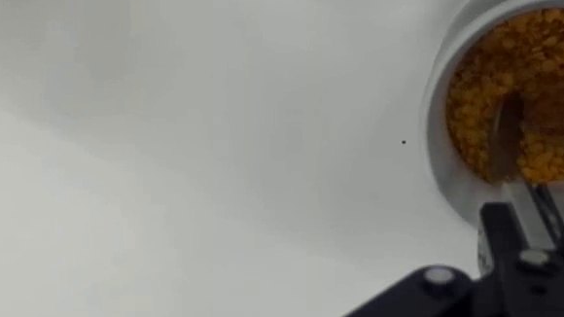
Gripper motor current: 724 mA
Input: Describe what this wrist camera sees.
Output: A round white container holding small orange pieces sits at the right edge of a plain white surface. Part of a dark gripper shows at the bottom right, reaching toward the container. The rest of the surface is almost empty, apart from a tiny dark speck.
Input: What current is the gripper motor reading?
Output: The gripper motor current reads 724 mA.
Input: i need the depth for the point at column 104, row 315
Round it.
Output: approx. 40 cm
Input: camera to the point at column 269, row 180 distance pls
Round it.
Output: approx. 34 cm
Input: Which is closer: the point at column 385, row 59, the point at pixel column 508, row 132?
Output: the point at pixel column 508, row 132
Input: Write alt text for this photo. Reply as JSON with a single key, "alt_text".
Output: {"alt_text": "A dark gripper at the edge of a white container of small orange pieces on a white surface"}
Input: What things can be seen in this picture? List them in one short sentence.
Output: There is a white container, small orange pieces, part of a dark gripper, a white surface and a tiny dark speck.
